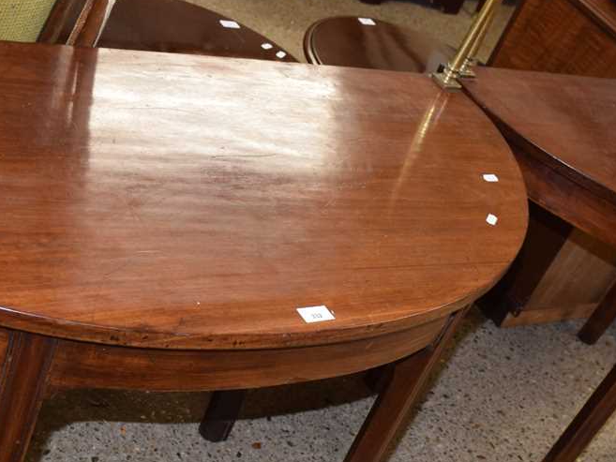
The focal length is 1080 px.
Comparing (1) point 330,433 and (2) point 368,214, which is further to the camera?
(1) point 330,433

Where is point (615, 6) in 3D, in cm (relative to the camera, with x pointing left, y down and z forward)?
(-82, -60, 288)

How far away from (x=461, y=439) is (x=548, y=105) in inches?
34.9

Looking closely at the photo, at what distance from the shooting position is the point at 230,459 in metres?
2.32

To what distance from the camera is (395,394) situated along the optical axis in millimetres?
1681

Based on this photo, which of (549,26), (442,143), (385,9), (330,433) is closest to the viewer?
(442,143)

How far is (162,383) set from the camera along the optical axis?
1.30m

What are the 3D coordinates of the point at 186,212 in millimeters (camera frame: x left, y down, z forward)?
(158, -23, 1419)

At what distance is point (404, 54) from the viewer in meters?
2.89

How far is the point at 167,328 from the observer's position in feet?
4.00

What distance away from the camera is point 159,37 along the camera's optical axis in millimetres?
2443

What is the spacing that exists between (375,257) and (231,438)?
1.02 metres

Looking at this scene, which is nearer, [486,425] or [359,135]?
[359,135]

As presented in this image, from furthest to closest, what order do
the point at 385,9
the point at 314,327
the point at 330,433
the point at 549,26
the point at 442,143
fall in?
1. the point at 385,9
2. the point at 549,26
3. the point at 330,433
4. the point at 442,143
5. the point at 314,327

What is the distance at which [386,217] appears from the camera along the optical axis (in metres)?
1.58

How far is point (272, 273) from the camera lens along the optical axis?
1.37m

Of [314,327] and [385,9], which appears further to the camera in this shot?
[385,9]

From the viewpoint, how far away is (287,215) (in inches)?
58.9

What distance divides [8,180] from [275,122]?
19.2 inches

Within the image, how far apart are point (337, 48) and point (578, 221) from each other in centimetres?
98

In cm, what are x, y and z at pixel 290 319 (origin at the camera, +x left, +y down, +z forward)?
(2, 11, 131)

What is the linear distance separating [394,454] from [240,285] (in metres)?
1.28

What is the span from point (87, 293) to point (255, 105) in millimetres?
602
